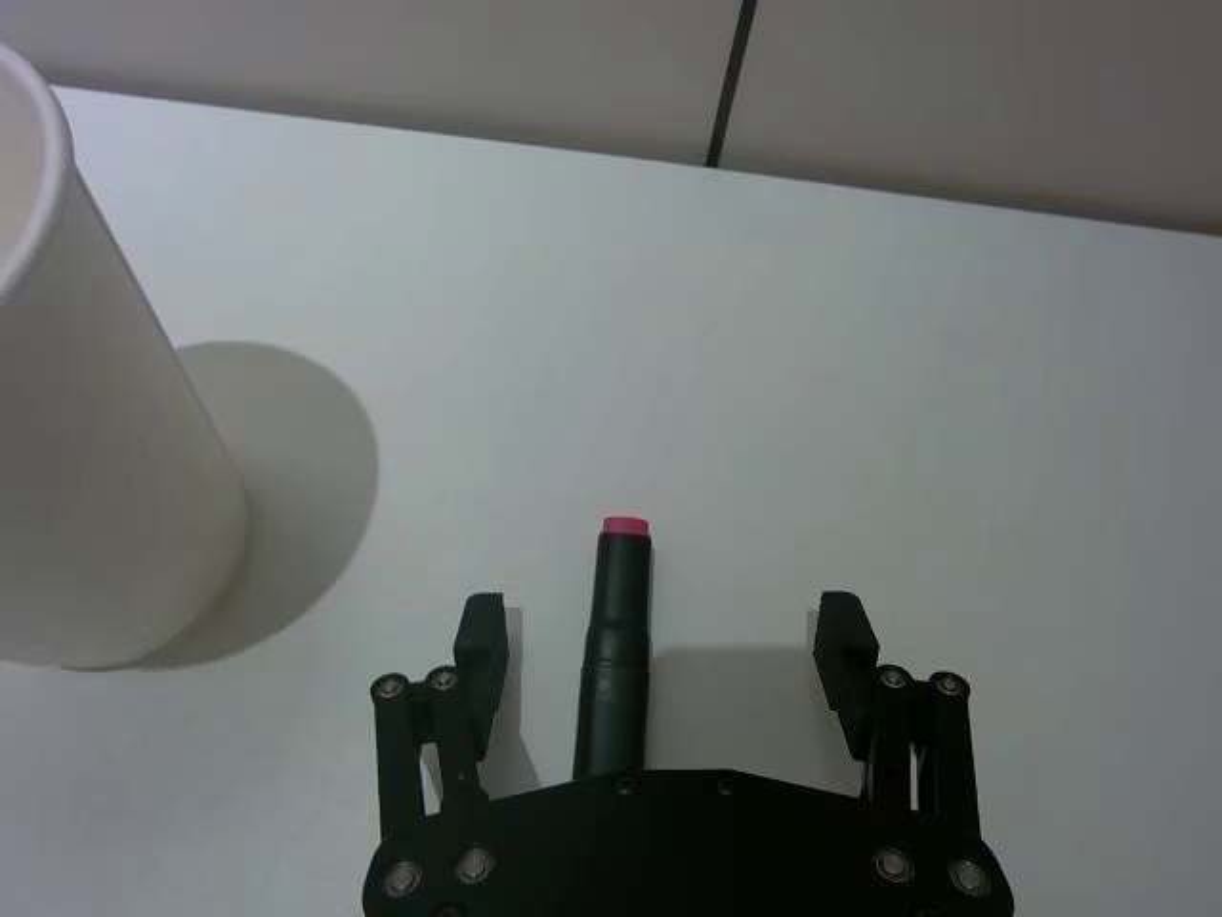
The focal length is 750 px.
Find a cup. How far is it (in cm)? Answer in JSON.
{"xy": [86, 421], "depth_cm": 11.3}
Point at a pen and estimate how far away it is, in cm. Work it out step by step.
Position in the image: (615, 614)
Opposite edges: (584, 647), (649, 651)
Apparent size = √((649 − 584)² + (651 − 647)²) = 65 px
True size ≈ 1.5 cm
Depth = focal length × true size / apparent size = 750 × 1.5 / 65 = 17.3 cm
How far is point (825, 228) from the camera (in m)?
0.261
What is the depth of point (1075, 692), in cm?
19.1
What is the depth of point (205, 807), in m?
0.164
